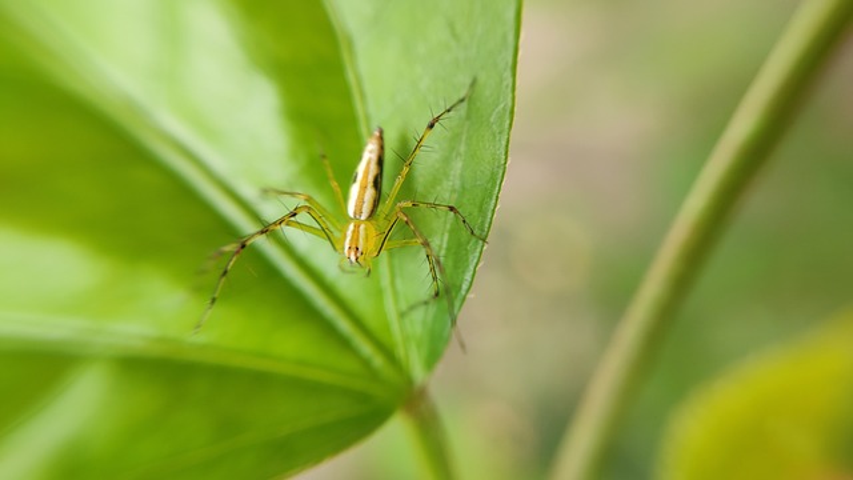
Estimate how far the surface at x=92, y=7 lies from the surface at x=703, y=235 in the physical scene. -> Approximately 4 cm.
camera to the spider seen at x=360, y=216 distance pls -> Maybe 10 cm.
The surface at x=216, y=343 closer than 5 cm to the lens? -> no
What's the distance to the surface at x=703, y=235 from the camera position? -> I'd say 9 cm.
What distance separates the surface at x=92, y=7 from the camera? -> Roughly 9 cm.
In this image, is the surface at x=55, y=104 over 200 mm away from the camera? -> no
